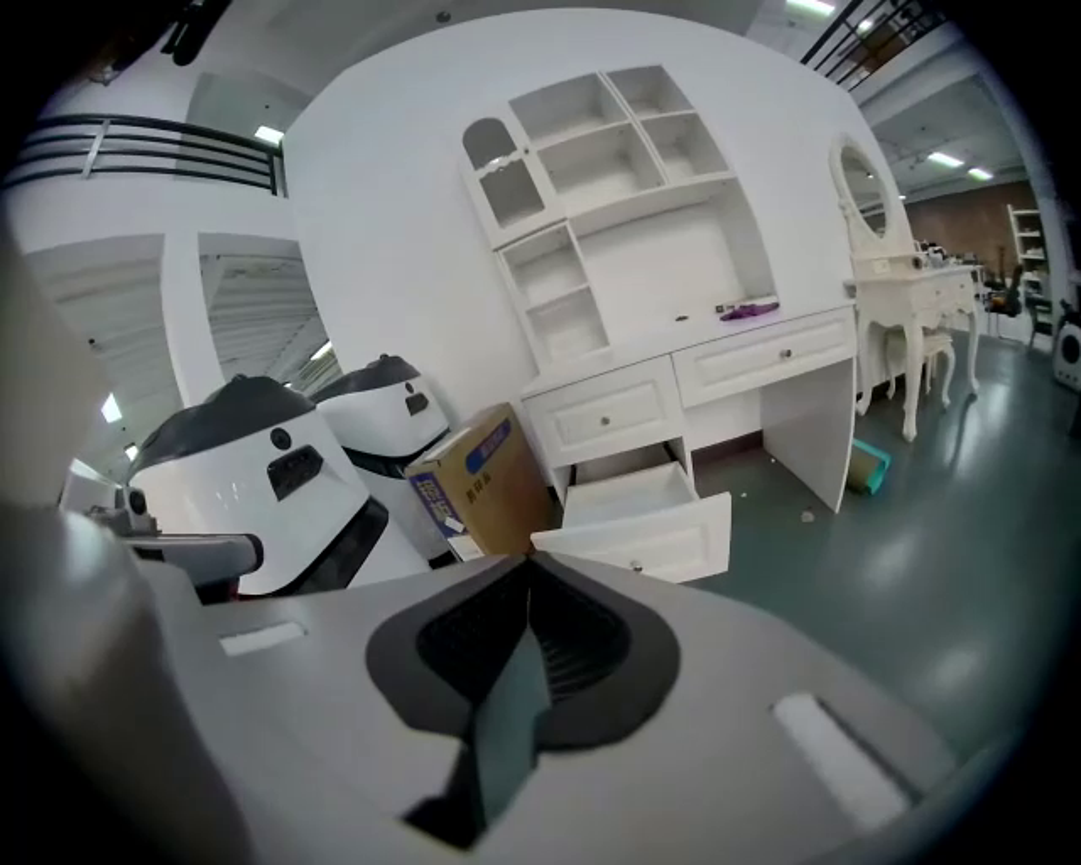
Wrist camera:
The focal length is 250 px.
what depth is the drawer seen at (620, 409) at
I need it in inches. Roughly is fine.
24 inches
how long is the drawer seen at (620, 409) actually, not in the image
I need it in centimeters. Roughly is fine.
38 centimeters
